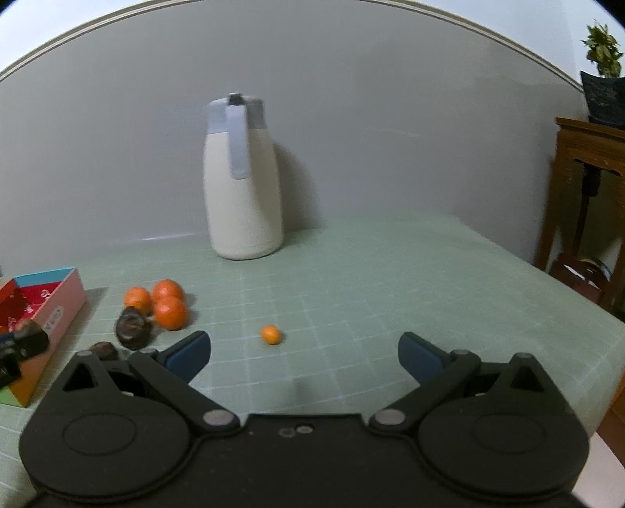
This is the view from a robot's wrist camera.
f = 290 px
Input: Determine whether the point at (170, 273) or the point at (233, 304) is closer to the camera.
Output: the point at (233, 304)
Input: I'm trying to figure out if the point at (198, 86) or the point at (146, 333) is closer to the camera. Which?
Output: the point at (146, 333)
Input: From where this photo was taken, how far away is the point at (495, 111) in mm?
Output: approximately 564 millimetres
